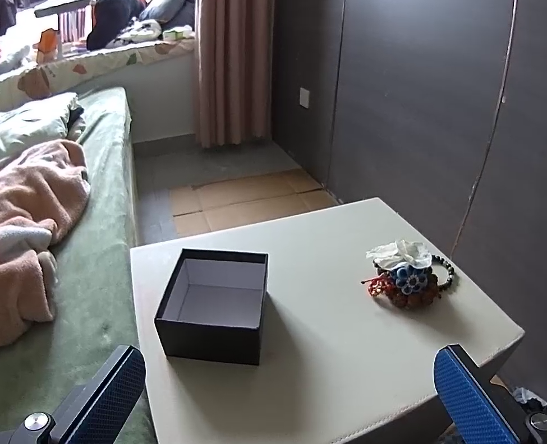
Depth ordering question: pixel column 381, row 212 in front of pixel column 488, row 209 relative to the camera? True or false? True.
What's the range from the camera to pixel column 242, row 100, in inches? 70.0 in.
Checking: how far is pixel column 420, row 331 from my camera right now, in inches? 14.4 in.
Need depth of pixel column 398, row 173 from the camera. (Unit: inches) 41.8 in.
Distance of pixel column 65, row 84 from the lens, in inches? 57.7 in.
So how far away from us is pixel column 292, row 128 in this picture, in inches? 70.0 in.
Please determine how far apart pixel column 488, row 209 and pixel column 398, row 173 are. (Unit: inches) 14.5 in.
